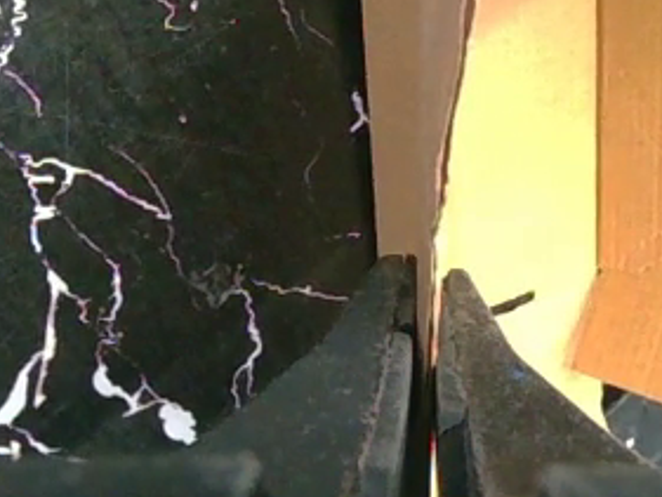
which nearer pixel (x=557, y=368) vs the raised cardboard wall seen at (x=498, y=10) - The raised cardboard wall seen at (x=498, y=10).
farther item, pixel (x=630, y=403) vs pixel (x=620, y=149) - Pixel (x=630, y=403).
3D distance between the raised cardboard wall seen at (x=498, y=10) and pixel (x=333, y=177) - 6.8 centimeters.
depth reading for pixel (x=500, y=24) - 29.1 centimeters.
pixel (x=333, y=177) z distance from camera - 29.7 centimeters.
